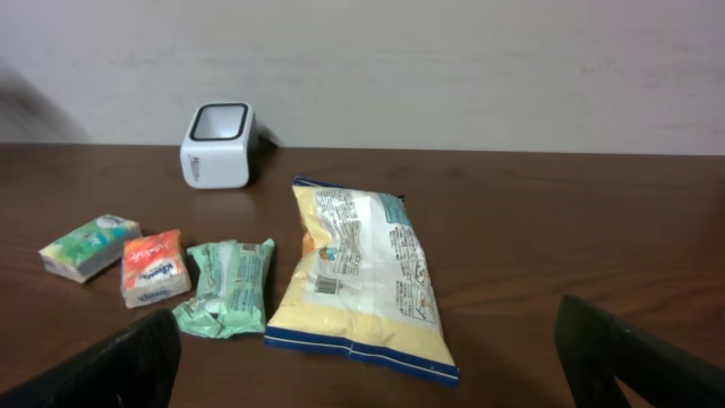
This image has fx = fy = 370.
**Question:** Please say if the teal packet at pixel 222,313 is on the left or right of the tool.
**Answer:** Left

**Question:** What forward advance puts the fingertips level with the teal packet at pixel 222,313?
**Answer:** 14.4 cm

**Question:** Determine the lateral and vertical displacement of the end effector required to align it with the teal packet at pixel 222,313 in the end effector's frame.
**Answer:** Left by 10.4 cm and down by 11.9 cm

